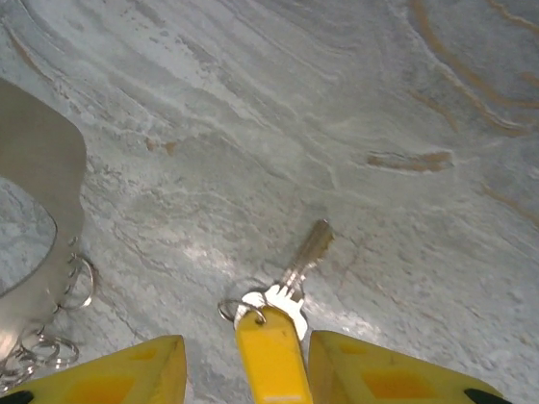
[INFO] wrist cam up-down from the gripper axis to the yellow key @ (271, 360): 0.035 m down
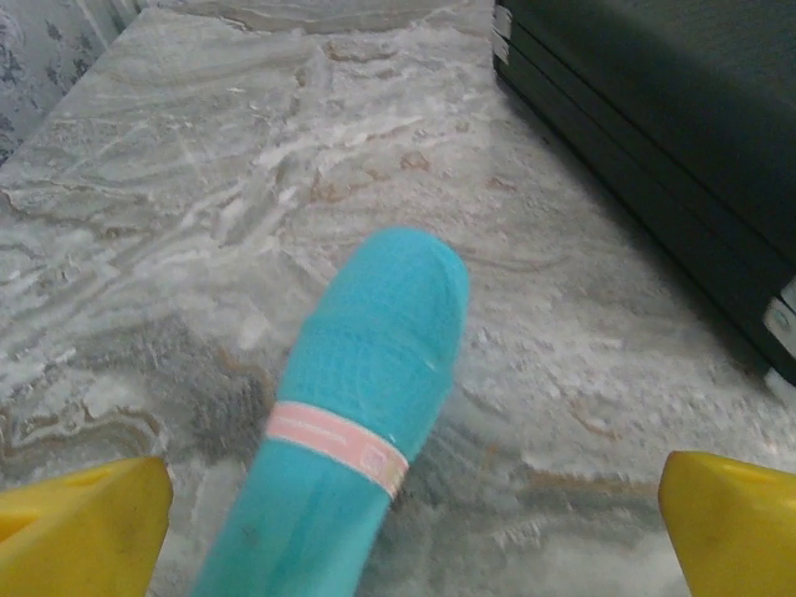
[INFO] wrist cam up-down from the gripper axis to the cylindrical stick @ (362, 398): 0.002 m up
